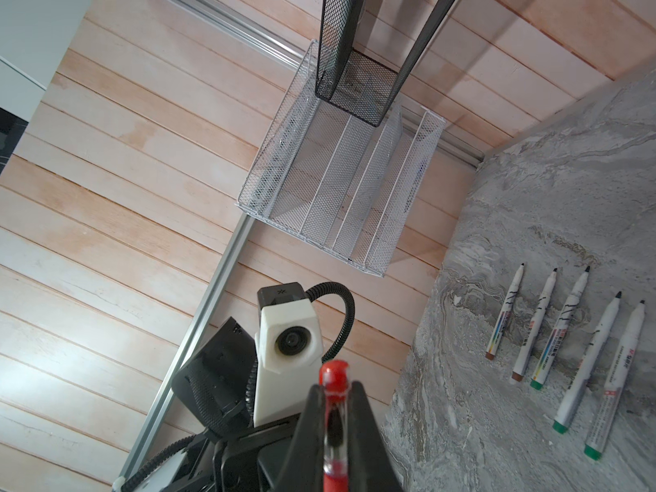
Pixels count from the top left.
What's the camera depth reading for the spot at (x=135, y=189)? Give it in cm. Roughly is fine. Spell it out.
Sixty-one centimetres.

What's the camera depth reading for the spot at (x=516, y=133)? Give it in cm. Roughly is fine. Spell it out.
Fifty-five centimetres.

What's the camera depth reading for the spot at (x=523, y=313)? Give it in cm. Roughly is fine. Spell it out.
Thirty-five centimetres.

